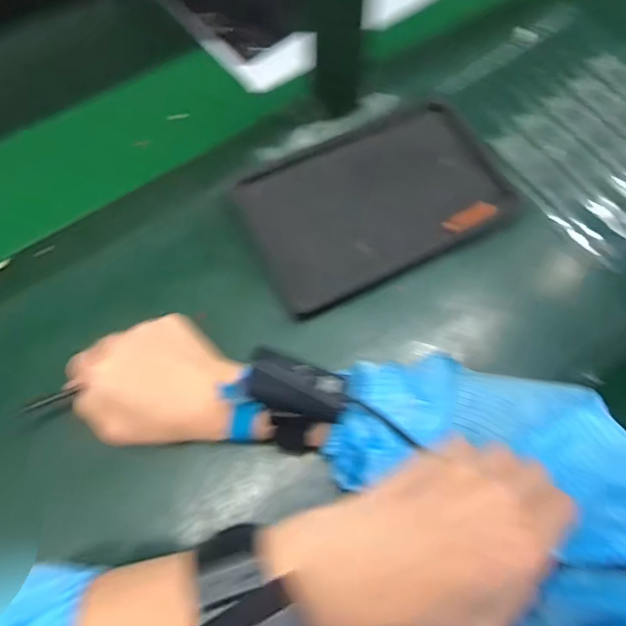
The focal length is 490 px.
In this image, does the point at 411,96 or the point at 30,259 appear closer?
the point at 30,259

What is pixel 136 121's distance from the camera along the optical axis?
51.6 centimetres

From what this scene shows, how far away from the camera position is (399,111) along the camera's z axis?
1.629 ft

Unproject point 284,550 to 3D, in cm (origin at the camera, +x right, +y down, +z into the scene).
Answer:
(-1.4, 11.4, 23.2)

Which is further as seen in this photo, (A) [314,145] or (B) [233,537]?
(A) [314,145]

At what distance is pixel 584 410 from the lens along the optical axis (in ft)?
1.07

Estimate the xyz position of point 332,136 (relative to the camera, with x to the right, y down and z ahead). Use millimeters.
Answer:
(20, -177, 490)

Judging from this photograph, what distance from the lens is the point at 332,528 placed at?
241 mm

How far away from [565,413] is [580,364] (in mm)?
124

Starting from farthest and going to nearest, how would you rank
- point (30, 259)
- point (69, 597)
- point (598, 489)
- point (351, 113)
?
point (351, 113)
point (30, 259)
point (598, 489)
point (69, 597)

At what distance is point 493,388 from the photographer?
0.36 m

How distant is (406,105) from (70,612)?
1.606ft

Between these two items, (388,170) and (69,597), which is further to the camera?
(388,170)

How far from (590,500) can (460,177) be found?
0.31 meters

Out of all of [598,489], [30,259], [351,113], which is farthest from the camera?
[351,113]

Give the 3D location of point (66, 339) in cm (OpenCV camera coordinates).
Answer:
(-21.4, 2.3, 42.9)

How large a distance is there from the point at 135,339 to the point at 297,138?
0.26 metres

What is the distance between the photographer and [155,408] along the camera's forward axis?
354 millimetres

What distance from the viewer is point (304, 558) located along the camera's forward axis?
0.23m

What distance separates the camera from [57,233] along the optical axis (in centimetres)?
46.3

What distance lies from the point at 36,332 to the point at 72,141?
0.690ft

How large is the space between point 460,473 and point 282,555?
99 mm

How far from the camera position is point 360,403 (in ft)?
1.10
